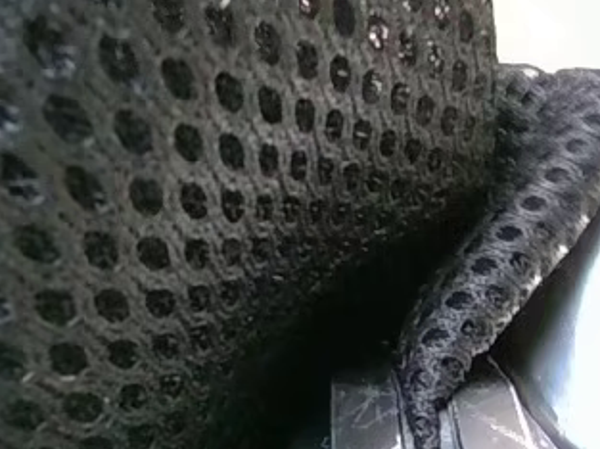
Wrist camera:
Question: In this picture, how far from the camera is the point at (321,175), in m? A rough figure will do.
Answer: 0.07m.

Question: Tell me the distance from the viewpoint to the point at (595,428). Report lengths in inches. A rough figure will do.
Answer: 3in.

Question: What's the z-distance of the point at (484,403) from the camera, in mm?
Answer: 70mm.

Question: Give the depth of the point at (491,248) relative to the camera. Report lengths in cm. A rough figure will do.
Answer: 8cm.

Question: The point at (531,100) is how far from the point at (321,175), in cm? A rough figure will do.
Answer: 4cm.

